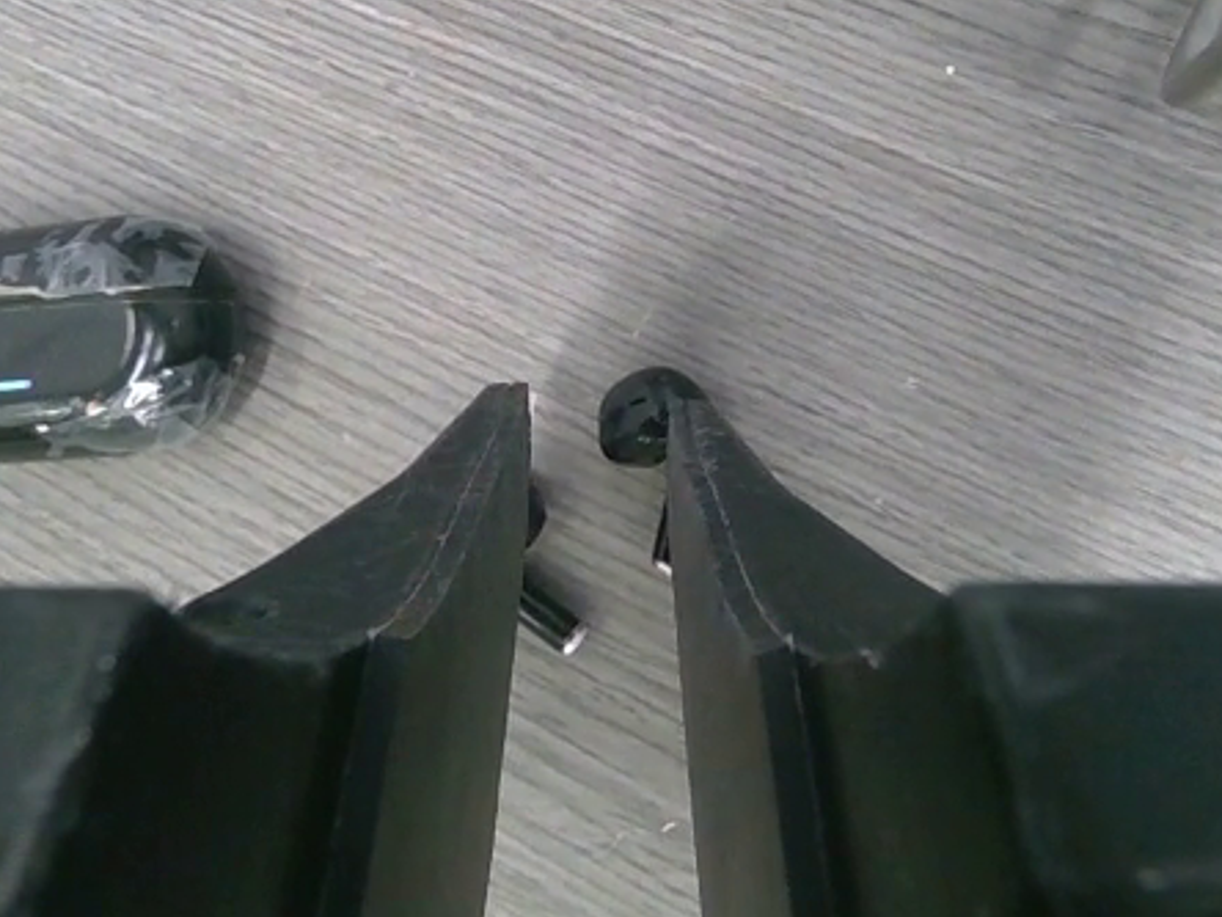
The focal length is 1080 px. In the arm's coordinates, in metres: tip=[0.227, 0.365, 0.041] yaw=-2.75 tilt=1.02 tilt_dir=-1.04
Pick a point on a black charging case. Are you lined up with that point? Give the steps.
Black charging case: at (61, 340)
Where the gripper would land if it went straight down: (614, 435)
Offset right in the picture ≈ -0.084 m
Offset up in the picture ≈ 0.014 m
Picture right, in the arm's axes = (cos(yaw), sin(yaw)) = (cos(-2.75), sin(-2.75)) = (-0.924, -0.382)
Picture up, in the arm's axes = (-sin(yaw), cos(yaw)) = (0.382, -0.924)
Move = offset right * picture right + offset up * picture up = -0.084 * (-0.924, -0.382) + 0.014 * (0.382, -0.924) = (0.083, 0.019) m
Goal = tip + move = (0.227, 0.365) + (0.083, 0.019) = (0.310, 0.384) m
Distance to move = sqrt(0.083^2 + 0.019^2) = 0.085 m
Lined up (within 0.02 m)? 0.085 >= 0.02, so no
